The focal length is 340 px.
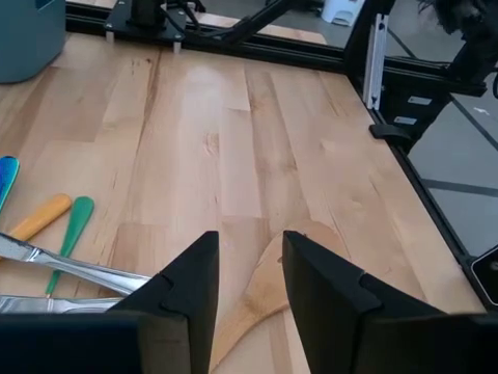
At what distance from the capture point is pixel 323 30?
3.494 meters

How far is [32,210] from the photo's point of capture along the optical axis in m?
0.276

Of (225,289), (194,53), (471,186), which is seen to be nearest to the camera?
(225,289)

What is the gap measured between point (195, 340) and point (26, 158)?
333 millimetres

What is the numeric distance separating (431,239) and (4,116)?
483mm

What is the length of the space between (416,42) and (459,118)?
142.4 cm

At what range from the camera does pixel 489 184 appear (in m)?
2.129

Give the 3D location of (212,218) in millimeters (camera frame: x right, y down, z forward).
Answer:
(-36, 30, 319)

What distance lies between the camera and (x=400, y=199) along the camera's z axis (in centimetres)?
40.9

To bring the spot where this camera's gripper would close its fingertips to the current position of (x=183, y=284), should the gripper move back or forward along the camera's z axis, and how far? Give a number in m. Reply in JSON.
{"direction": "back", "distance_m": 0.042}

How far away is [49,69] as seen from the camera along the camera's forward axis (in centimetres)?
43.1

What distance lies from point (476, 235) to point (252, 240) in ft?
6.062

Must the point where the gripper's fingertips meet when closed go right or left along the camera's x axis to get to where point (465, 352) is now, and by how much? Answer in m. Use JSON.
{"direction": "right", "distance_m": 0.023}

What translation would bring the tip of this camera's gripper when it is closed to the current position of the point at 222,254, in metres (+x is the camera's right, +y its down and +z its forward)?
(-0.025, 0.039, 0.184)

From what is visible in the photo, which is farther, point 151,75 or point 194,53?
point 194,53

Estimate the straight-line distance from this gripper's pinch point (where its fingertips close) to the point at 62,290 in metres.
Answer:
0.195

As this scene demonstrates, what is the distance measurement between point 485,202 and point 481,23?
68.21 inches

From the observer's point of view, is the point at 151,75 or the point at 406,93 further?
the point at 406,93

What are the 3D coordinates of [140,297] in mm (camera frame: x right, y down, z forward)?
(-21, 21, 62)

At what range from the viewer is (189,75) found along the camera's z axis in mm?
502

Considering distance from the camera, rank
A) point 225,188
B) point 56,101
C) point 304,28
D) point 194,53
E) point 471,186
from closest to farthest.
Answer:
point 225,188, point 56,101, point 194,53, point 471,186, point 304,28

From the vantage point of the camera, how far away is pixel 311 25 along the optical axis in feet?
11.548

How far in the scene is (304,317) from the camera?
8.7 centimetres

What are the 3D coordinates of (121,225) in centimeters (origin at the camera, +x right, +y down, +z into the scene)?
(-11.2, 3.4, 28.8)

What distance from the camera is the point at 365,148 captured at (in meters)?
0.473

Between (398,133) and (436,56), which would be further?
(436,56)

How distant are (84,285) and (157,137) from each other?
19.3 cm
